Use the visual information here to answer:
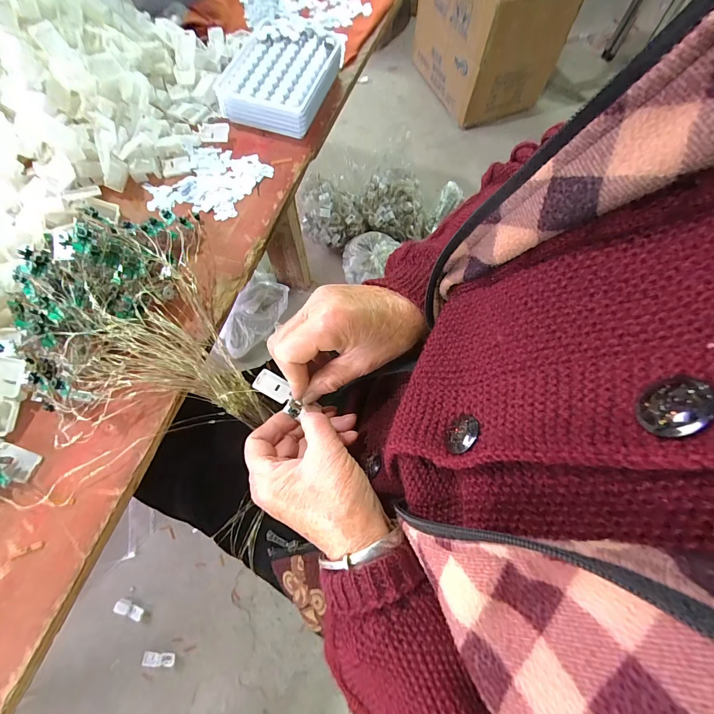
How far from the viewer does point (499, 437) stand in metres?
0.159

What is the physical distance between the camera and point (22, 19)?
322 millimetres

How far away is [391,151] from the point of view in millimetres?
882

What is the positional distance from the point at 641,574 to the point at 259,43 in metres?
0.523

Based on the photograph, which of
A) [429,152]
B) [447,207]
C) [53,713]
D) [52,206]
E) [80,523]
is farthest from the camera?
[429,152]

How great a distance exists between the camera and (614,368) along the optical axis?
133 mm

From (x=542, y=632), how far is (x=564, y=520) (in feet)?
0.128

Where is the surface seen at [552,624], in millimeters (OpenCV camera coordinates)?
(68, 93, 121)

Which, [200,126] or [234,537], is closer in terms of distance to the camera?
[200,126]

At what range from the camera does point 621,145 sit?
0.418 ft

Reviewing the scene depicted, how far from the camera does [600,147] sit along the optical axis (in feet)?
0.434

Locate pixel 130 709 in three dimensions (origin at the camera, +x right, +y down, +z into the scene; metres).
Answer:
(-0.398, 0.618, 0.613)

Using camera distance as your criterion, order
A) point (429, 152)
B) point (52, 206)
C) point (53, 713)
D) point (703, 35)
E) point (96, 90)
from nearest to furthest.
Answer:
1. point (703, 35)
2. point (52, 206)
3. point (96, 90)
4. point (53, 713)
5. point (429, 152)

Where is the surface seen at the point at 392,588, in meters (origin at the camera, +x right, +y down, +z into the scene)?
(0.019, 0.123, 0.185)

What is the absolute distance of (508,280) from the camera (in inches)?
7.28

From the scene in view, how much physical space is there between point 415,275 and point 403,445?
0.141m

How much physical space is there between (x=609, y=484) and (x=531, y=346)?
6.3cm

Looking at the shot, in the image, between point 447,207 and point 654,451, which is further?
point 447,207

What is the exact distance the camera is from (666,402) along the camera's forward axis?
0.113 meters

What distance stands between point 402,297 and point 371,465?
135mm

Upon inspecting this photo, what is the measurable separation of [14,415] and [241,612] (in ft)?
2.029

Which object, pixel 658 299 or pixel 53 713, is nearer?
pixel 658 299

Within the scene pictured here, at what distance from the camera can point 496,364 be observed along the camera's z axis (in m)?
0.175
